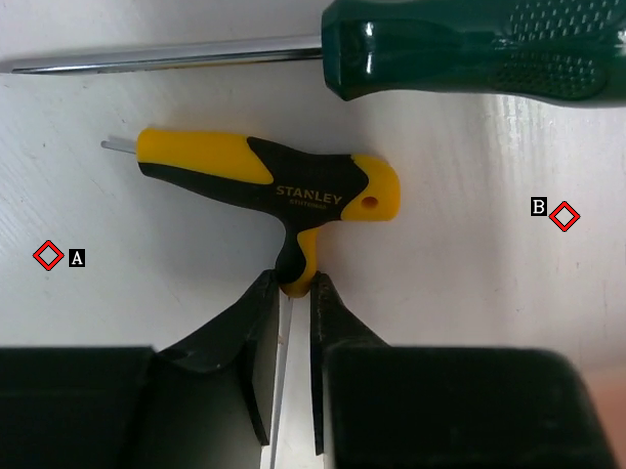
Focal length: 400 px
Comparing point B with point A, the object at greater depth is point A.
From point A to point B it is 187 millimeters.
